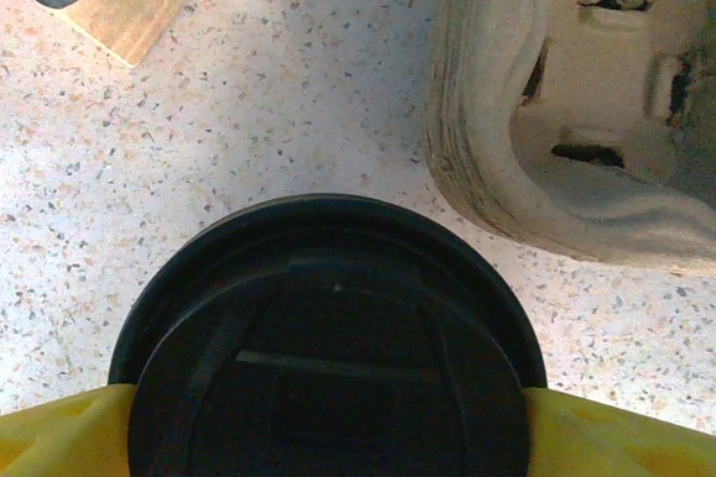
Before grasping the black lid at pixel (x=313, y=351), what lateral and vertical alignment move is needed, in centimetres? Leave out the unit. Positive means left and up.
0.2, 1.8
